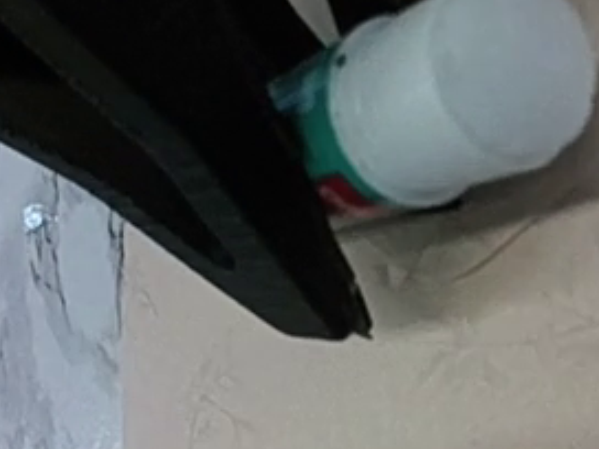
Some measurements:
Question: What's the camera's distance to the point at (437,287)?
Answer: 0.105 m.

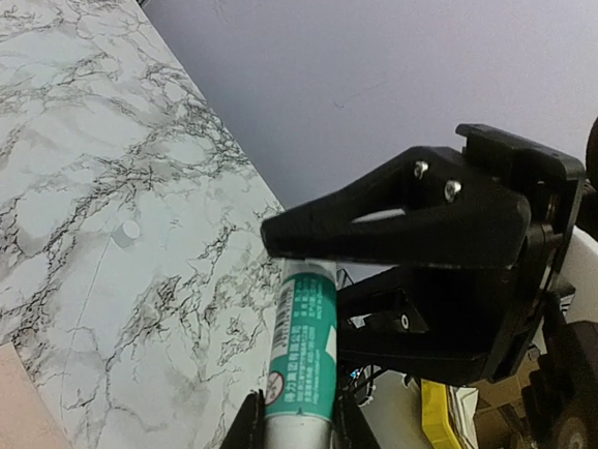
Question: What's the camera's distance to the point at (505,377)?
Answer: 0.126 m.

